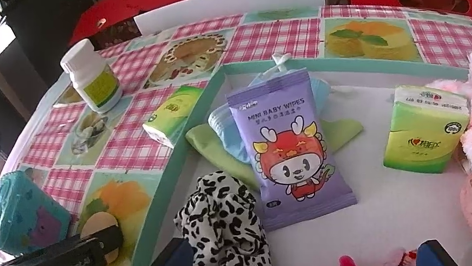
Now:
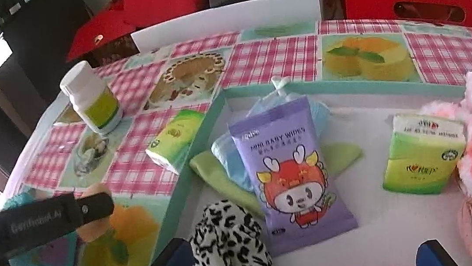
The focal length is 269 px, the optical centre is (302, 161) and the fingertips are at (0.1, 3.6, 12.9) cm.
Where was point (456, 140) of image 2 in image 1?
[460, 112]
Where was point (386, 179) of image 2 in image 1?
[387, 155]
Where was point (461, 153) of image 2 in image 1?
[464, 126]
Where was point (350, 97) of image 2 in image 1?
[352, 75]
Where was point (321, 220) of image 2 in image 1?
[318, 193]
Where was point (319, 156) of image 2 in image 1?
[318, 128]
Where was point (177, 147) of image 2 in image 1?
[175, 121]
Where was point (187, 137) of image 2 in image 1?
[184, 111]
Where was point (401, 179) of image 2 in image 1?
[402, 154]
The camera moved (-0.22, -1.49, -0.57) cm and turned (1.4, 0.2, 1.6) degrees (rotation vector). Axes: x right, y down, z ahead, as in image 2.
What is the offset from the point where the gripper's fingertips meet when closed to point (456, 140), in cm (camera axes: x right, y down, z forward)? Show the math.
Match in image 1: (460, 112)
Lens distortion: too large to triangulate
Depth ≈ 14.0 cm
Right of the camera ≈ 9.2 cm
Down from the camera ≈ -1.3 cm
From the fingertips = (right, down, depth) - fingertips = (9.2, -1.3, 14.0) - (0.1, 3.6, 12.9) = (9.1, -4.9, 1.1) cm
Between the fingers? no
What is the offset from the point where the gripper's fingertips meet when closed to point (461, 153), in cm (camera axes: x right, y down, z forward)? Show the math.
Match in image 1: (464, 126)
Lens distortion: too large to triangulate
Depth ≈ 14.3 cm
Right of the camera ≈ 9.7 cm
Down from the camera ≈ -0.5 cm
From the fingertips = (right, down, depth) - fingertips = (9.7, -0.5, 14.3) - (0.1, 3.6, 12.9) = (9.6, -4.1, 1.4) cm
Between the fingers? no
